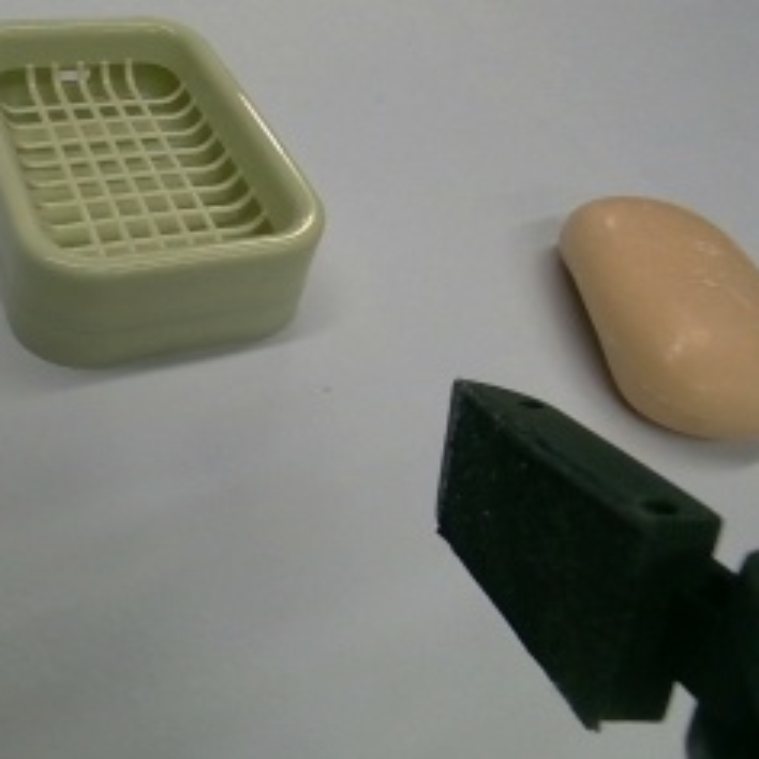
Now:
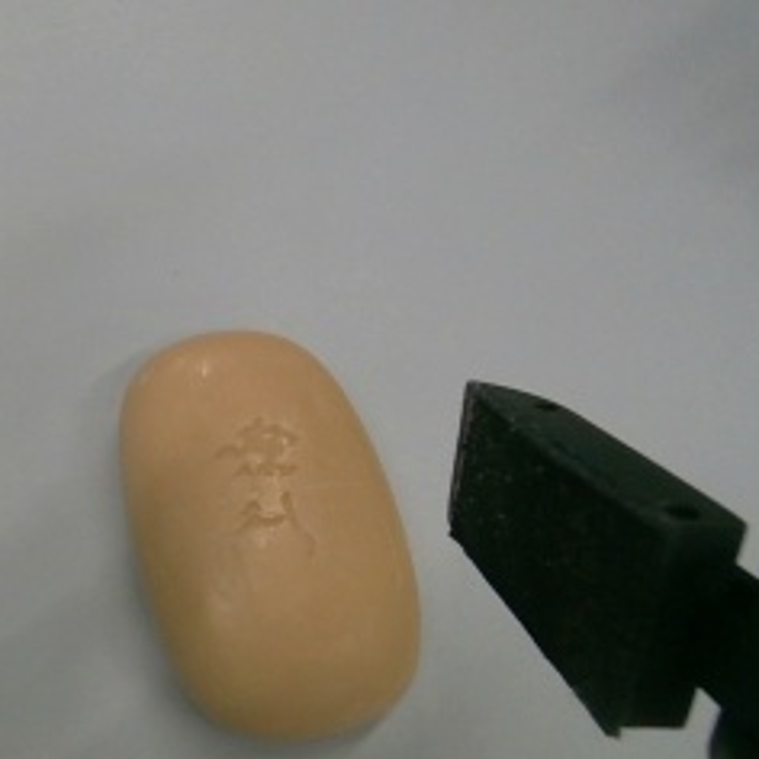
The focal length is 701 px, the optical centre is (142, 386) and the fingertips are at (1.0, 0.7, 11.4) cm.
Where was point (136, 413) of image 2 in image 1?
[576, 240]
